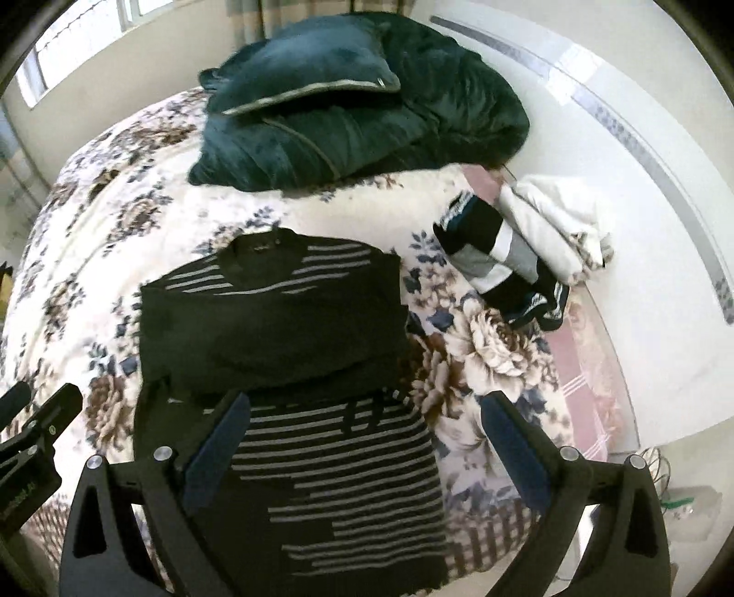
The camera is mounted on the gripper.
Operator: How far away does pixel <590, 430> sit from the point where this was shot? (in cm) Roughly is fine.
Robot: About 44cm.
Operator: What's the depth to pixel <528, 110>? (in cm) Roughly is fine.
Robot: About 56cm.
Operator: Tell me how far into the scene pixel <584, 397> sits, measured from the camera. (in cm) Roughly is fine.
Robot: About 47cm.
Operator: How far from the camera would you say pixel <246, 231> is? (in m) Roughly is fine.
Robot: About 0.58m.
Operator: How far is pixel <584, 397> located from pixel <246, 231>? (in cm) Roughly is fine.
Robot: About 86cm.
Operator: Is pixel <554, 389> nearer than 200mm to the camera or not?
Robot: Nope.
